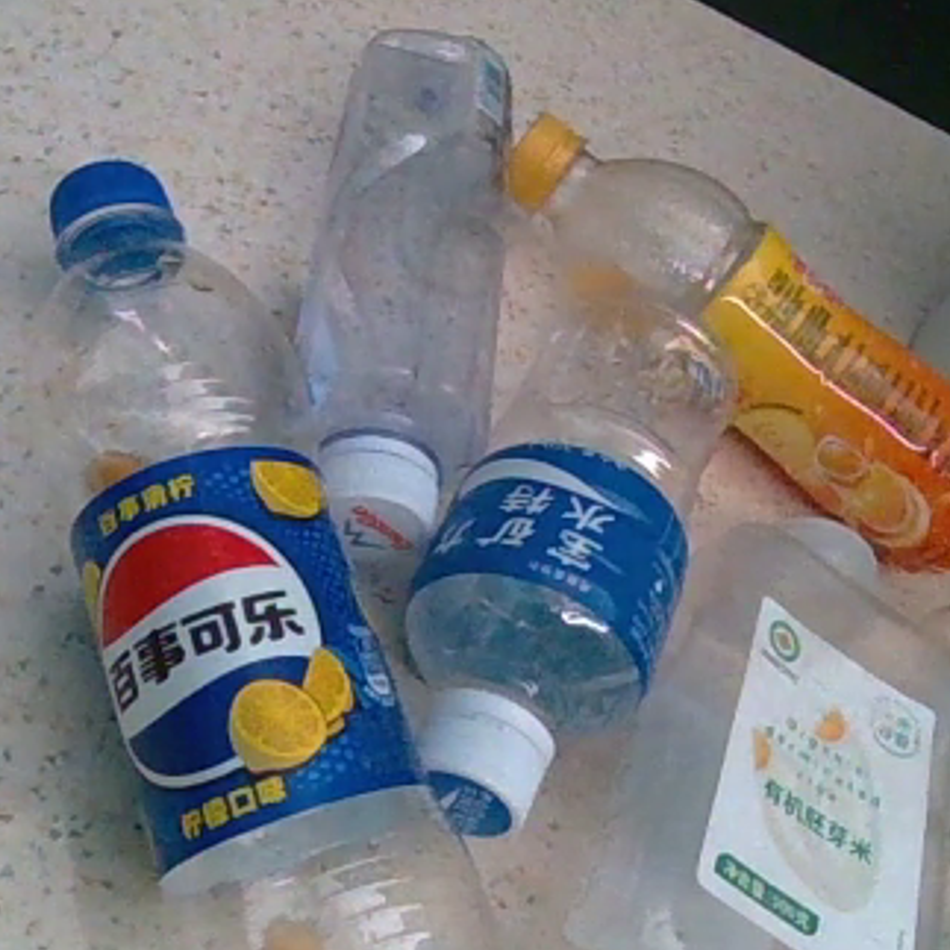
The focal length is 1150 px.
Operator: Suppose a pointer is wrongly resting on the white-labelled bottle seen at 398,316 instead of the orange juice bottle seen at 877,436. To fix it, should it slide right or left in the picture?
Robot: Right.
Operator: In image pixel coordinates, with x growing rightward, does the orange juice bottle seen at 877,436 have a larger x value than the white-labelled bottle seen at 398,316?
Robot: Yes.
